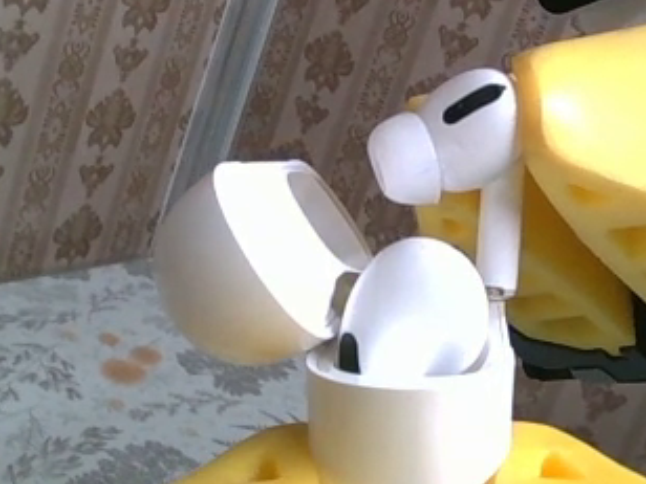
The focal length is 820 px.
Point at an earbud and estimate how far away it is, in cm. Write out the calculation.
Position in the image: (418, 315)
Edge pixels: (345, 311), (487, 311)
Apparent size = 487 − 345 = 142 px
Real size ≈ 1.5 cm
Depth = focal length × real size ÷ apparent size = 820 × 1.5 ÷ 142 = 8.7 cm
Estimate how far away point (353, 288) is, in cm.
8.8
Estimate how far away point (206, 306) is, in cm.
8.1
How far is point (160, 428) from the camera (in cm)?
66.2
